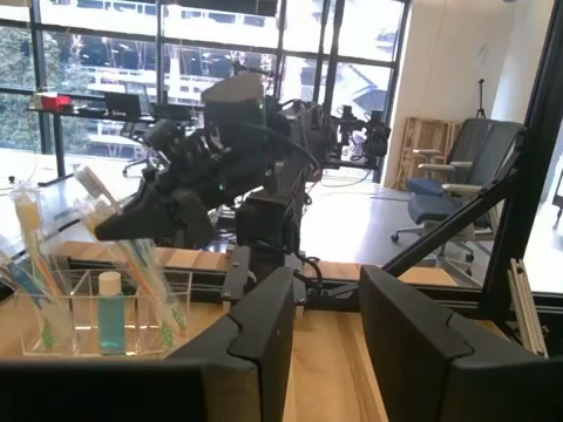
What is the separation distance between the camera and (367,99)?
4.491 meters

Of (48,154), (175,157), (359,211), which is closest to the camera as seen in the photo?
(175,157)

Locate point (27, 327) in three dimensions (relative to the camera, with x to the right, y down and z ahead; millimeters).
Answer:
(-308, 142, 467)

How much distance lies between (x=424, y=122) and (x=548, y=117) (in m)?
4.410

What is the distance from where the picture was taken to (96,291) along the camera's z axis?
0.427 meters

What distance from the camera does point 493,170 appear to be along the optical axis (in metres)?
2.264

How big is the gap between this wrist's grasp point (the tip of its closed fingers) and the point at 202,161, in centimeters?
32.8

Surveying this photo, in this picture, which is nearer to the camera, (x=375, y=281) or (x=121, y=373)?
(x=121, y=373)

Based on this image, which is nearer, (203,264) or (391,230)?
(203,264)

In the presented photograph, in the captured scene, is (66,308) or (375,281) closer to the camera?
(375,281)

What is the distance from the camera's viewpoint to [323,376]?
43.6cm

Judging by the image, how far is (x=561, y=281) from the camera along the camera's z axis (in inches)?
102.52

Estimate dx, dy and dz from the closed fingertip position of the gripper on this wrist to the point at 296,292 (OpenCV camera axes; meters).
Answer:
(0.008, 0.101, 0.457)

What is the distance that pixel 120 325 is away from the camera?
17.20 inches

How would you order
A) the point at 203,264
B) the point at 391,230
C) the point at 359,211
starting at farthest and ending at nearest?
the point at 359,211, the point at 391,230, the point at 203,264

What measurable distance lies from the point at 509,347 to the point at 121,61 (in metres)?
4.840

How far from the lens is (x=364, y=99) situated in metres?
4.490

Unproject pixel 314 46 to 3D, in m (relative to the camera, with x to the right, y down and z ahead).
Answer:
(0.377, -1.845, 4.245)

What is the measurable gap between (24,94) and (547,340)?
519.6cm

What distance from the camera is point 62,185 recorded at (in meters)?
3.875

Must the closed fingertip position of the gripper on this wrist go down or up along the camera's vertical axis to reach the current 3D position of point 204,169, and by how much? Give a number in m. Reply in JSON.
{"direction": "up", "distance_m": 0.065}

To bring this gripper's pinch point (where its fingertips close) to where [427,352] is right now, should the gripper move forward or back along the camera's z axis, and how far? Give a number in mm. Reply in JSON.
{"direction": "back", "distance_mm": 45}

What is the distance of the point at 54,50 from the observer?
4216 mm

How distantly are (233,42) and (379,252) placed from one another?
2821mm

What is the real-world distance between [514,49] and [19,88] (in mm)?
5585

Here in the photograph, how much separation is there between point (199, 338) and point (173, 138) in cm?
35.5

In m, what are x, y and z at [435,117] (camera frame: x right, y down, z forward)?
(1.879, -1.135, 4.549)
